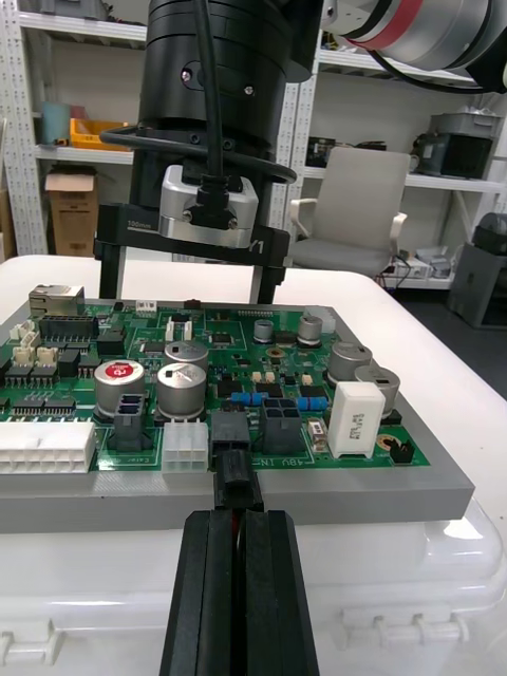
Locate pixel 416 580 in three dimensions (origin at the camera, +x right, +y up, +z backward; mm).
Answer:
(61, -89, -150)

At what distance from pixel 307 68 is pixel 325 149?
2.284 m

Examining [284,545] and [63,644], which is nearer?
[284,545]

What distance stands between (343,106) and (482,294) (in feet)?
4.711

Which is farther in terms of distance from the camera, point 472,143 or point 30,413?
point 472,143

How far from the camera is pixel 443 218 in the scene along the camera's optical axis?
2912 mm

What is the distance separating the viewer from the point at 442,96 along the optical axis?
8.670 feet

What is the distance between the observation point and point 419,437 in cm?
15.3

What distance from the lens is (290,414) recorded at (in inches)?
5.52

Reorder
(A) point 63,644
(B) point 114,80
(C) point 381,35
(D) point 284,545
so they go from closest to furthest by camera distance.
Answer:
(D) point 284,545 → (A) point 63,644 → (C) point 381,35 → (B) point 114,80

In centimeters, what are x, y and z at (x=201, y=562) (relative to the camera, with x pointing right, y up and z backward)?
(-1.0, -4.8, -8.7)

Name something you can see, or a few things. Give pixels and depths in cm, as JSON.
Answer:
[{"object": "small black plug", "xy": [235, 489], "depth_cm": 11.0}, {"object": "black connector", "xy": [230, 433], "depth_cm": 12.9}, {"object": "white block", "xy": [354, 417], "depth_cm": 13.4}]

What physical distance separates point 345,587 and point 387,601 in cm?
1.7

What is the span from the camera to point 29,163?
213.6 cm

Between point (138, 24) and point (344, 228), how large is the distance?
144.5 cm

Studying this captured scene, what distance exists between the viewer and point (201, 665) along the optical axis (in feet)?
0.224

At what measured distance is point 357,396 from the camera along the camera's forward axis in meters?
0.132

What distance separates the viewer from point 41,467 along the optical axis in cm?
12.3
